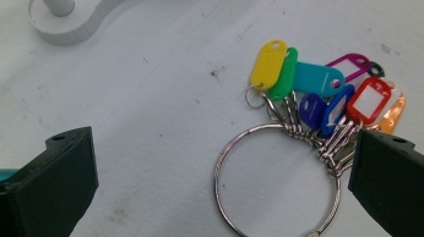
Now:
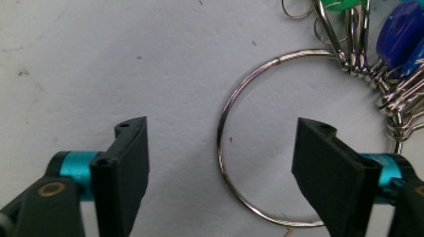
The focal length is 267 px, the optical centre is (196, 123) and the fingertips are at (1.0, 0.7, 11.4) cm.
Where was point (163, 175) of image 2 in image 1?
[177, 215]
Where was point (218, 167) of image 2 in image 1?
[217, 206]
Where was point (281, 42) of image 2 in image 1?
[249, 121]
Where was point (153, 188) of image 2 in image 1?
[170, 226]
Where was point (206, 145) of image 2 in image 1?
[207, 191]
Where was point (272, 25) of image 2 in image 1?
[242, 112]
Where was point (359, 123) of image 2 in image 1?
[309, 170]
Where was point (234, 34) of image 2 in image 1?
[220, 119]
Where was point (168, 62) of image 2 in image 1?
[179, 137]
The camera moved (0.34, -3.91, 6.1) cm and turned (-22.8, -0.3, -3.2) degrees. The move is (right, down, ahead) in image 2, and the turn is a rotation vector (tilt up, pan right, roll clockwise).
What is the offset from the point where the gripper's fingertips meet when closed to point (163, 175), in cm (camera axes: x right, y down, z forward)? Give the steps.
In image 1: (177, 215)
Lens distortion: small
Corrected for the turn = (177, 215) rotated by (22.8, 0.3, 3.2) degrees = (177, 104)
Disparity in y = 104 - 175 = -71 px
Pixels from centre = 104 - 123 = -19 px
Depth = (focal length * move down - pixels from centre * move ahead) / disparity = (267 * (-3.91) - (-19) * 6.1) / (-71) = (-1043.97 - (-115.9)) / (-71) = -928.07 / (-71) = 13.1 cm
Right of the camera = (x - centre x) * depth / focal length = (163 - 196) * 13.1 / 267 = -1.6 cm
Down from the camera = (y - centre y) * depth / focal length = (175 - 123) * 13.1 / 267 = 2.6 cm
From the fingertips = (right, down, depth) - fingertips = (-1.6, 2.6, 13.1) - (1.0, 0.7, 11.4) = (-2.6, 1.9, 1.7) cm
Between the fingers? no
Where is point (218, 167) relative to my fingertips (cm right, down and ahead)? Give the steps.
In image 1: (217, 206)
Lens distortion: small
Corrected for the turn = (217, 206) rotated by (22.8, 0.3, 3.2) degrees = (216, 98)
Disparity in y = 98 - 167 = -69 px
Pixels from centre = 98 - 123 = -25 px
Depth = (focal length * move down - pixels from centre * move ahead) / disparity = (267 * (-3.91) - (-25) * 6.1) / (-69) = (-1043.97 - (-152.5)) / (-69) = -891.47 / (-69) = 12.9 cm
Right of the camera = (x - centre x) * depth / focal length = (218 - 196) * 12.9 / 267 = 1.1 cm
Down from the camera = (y - centre y) * depth / focal length = (167 - 123) * 12.9 / 267 = 2.1 cm
From the fingertips = (right, down, depth) - fingertips = (1.1, 2.1, 12.9) - (1.0, 0.7, 11.4) = (0.1, 1.4, 1.5) cm
Between the fingers? maybe
